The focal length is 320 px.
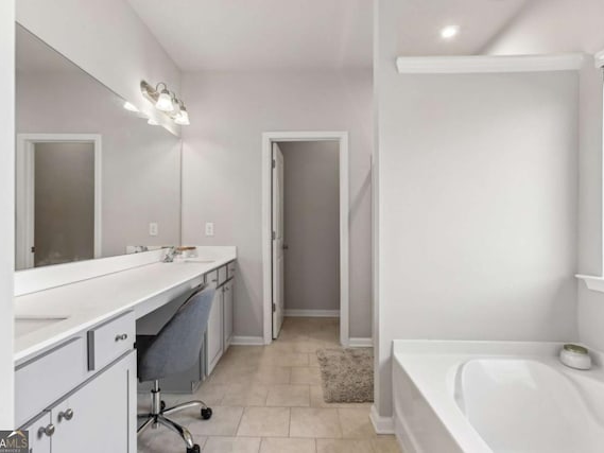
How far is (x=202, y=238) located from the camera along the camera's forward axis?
313 centimetres

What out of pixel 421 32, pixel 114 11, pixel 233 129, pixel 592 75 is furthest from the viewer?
pixel 233 129

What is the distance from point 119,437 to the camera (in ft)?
4.02

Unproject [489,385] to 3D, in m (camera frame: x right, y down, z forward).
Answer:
(0.93, 0.79, 1.60)

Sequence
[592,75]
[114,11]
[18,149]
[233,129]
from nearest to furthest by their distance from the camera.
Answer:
[18,149] → [592,75] → [114,11] → [233,129]

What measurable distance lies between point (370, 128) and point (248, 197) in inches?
53.3

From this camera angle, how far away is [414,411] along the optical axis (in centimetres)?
146

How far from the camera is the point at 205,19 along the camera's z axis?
2.41 m

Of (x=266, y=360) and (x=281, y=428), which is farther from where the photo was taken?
(x=266, y=360)

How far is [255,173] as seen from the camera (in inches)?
123

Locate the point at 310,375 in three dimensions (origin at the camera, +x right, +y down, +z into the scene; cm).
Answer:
(6, 115, 248)

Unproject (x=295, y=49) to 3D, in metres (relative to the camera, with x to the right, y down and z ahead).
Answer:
(-0.06, -1.54, 2.79)

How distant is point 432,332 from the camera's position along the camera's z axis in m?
1.78

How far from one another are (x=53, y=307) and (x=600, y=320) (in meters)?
2.47

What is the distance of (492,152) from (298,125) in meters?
1.82

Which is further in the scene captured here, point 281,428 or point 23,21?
point 281,428

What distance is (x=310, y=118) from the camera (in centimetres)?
312

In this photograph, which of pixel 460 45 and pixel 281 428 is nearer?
pixel 281 428

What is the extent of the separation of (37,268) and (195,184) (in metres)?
1.76

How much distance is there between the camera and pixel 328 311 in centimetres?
423

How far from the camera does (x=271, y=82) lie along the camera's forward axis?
3131 millimetres

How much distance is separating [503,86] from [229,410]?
8.10ft

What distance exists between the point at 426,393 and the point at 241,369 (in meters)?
1.64
